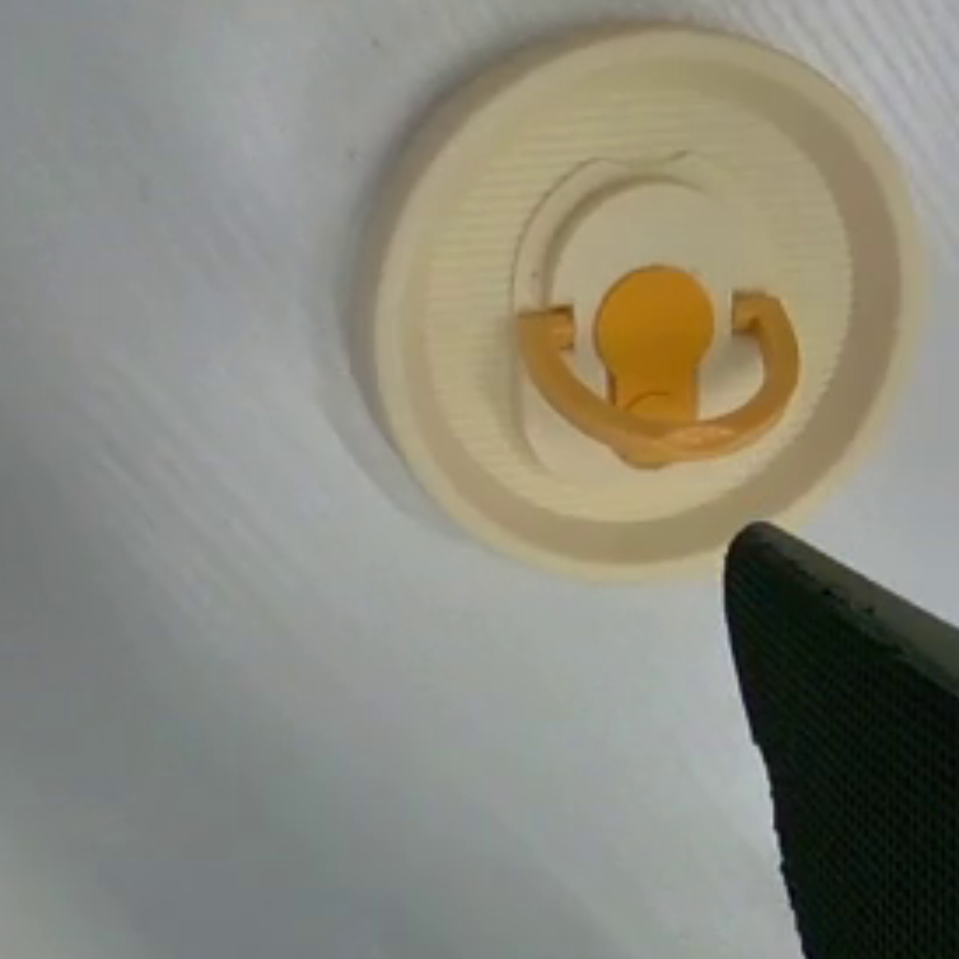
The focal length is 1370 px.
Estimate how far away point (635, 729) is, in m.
0.322
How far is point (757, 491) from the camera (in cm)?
29.0
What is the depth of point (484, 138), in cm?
26.3
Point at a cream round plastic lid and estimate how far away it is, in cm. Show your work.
Position in the image: (649, 288)
Edges: (372, 302), (918, 302)
Span in pixels = 918 - 372 = 546 px
Actual span ≈ 11.4 cm
Depth = focal length · actual span / span in pixels = 1370 · 11.4 / 546 = 28.6 cm
